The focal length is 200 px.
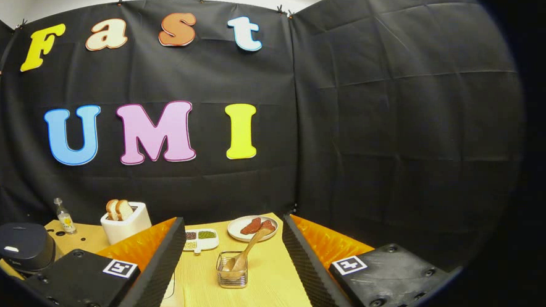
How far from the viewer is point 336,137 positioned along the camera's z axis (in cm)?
106.8

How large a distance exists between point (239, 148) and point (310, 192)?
51.9 cm

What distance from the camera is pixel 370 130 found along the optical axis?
92.4 centimetres

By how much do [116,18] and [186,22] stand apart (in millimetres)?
420

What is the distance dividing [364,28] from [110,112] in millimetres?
1467

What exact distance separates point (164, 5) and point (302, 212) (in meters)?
1.633

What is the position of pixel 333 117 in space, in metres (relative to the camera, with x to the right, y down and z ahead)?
(0.355, -0.224, 1.087)

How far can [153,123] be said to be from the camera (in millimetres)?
757

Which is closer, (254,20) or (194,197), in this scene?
(194,197)

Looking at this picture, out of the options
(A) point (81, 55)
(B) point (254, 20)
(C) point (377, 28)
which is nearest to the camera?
(A) point (81, 55)

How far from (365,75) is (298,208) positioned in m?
0.967

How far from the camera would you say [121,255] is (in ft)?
0.240

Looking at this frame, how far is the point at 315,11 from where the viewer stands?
1.148m

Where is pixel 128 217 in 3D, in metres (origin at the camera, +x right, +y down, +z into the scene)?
(-0.454, 0.260, 0.498)

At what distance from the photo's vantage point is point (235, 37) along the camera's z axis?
38.56 inches

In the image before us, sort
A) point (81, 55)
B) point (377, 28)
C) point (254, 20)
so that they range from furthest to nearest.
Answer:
point (254, 20)
point (377, 28)
point (81, 55)

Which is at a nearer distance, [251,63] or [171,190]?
[171,190]

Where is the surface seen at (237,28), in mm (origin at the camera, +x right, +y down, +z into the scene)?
(-183, -874, 995)

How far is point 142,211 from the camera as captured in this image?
585mm

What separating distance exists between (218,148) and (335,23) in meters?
1.211

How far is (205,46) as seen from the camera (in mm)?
866

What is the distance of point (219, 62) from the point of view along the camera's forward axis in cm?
92.2

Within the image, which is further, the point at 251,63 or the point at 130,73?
the point at 251,63
